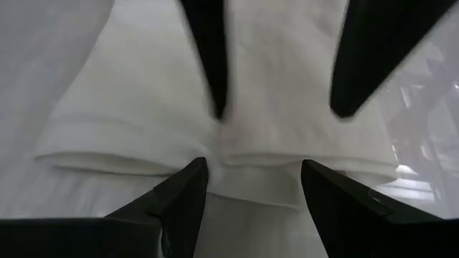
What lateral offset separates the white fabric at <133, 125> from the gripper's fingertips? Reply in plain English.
Lining my fingers up with the white fabric at <133, 125> takes a sideways move of 6.0cm to the left.
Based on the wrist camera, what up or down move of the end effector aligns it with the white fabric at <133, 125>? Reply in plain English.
In the wrist view, the vertical jog that puts the tool tip in line with the white fabric at <133, 125> is 1.8cm up.
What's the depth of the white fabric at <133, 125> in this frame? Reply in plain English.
The distance from the camera to the white fabric at <133, 125> is 11.6cm.
